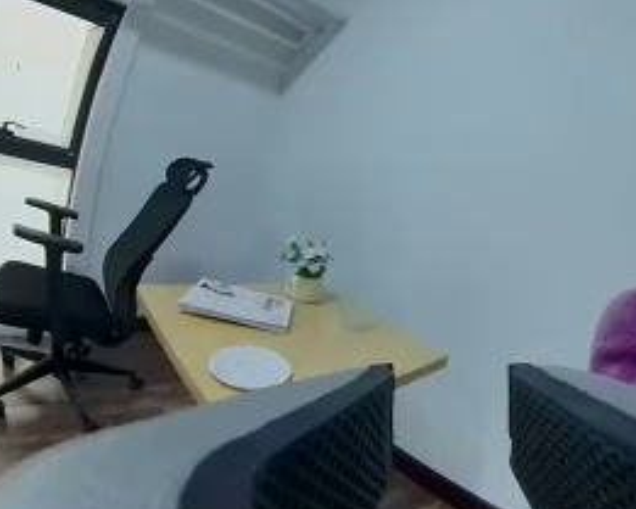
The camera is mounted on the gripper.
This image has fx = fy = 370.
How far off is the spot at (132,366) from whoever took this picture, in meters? approximately 1.988 meters
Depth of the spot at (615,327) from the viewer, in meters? approximately 0.127 meters
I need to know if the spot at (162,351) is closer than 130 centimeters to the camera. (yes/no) no
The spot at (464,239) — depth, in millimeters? approximately 1280 millimeters
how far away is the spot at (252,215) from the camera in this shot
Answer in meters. approximately 2.549 meters
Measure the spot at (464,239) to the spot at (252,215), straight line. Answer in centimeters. approximately 160.8 centimeters
